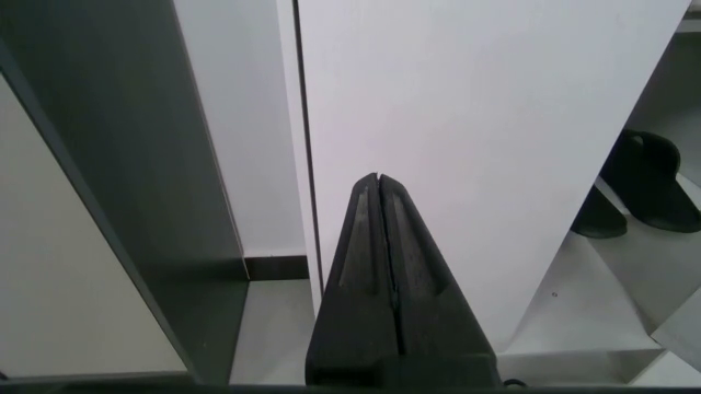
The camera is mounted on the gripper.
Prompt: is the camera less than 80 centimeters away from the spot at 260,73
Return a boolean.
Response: true

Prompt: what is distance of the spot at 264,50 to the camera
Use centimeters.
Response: Measured from the camera, the spot at 264,50 is 46.5 centimeters away.

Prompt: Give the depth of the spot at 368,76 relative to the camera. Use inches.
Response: The camera sees the spot at 368,76 at a depth of 9.0 inches.

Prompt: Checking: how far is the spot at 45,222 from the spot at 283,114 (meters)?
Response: The spot at 283,114 lies at a distance from the spot at 45,222 of about 0.306 meters.

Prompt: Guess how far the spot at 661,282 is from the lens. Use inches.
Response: The range from the camera to the spot at 661,282 is 18.9 inches.

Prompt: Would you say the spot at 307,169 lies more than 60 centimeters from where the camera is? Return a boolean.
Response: false

